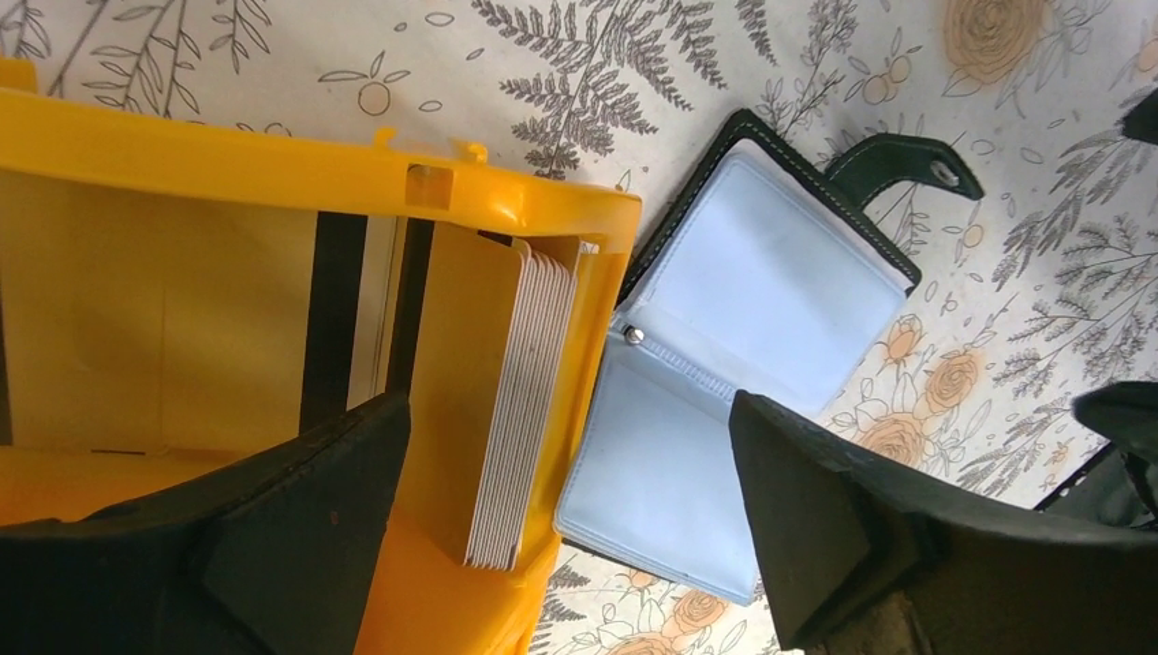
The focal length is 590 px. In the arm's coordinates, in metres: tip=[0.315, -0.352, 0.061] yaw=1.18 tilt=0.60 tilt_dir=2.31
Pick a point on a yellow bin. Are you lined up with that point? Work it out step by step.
Yellow bin: pixel (159, 210)
Going straight down, the gripper lands at: (573, 407)
Gap right in the picture ≈ -0.097 m
Gap up in the picture ≈ 0.048 m
Picture right, in the arm's axes = (cos(yaw), sin(yaw)) = (cos(1.18), sin(1.18)) = (0.381, 0.925)
Picture up, in the arm's axes = (-sin(yaw), cos(yaw)) = (-0.925, 0.381)
Move = gap right × picture right + gap up × picture up = -0.097 × (0.381, 0.925) + 0.048 × (-0.925, 0.381) = (-0.081, -0.071) m
Target = tip + move = (0.315, -0.352) + (-0.081, -0.071) = (0.234, -0.423) m
Length of the move = √((-0.081)² + (-0.071)²) = 0.108 m
Lined up (within 0.02 m)? 0.108 ≥ 0.02, so no
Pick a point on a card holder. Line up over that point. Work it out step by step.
Card holder: pixel (769, 283)
Going straight down, the gripper lands at: (573, 407)
Gap right in the picture ≈ 0.079 m
Gap up in the picture ≈ 0.018 m
Picture right, in the arm's axes = (cos(yaw), sin(yaw)) = (cos(1.18), sin(1.18)) = (0.381, 0.925)
Picture up, in the arm's axes = (-sin(yaw), cos(yaw)) = (-0.925, 0.381)
Move = gap right × picture right + gap up × picture up = 0.079 × (0.381, 0.925) + 0.018 × (-0.925, 0.381) = (0.013, 0.080) m
Target = tip + move = (0.315, -0.352) + (0.013, 0.080) = (0.328, -0.272) m
Length of the move = √(0.013² + 0.080²) = 0.081 m
Lined up to begin with (within 0.02 m)? 0.081 ≥ 0.02, so no
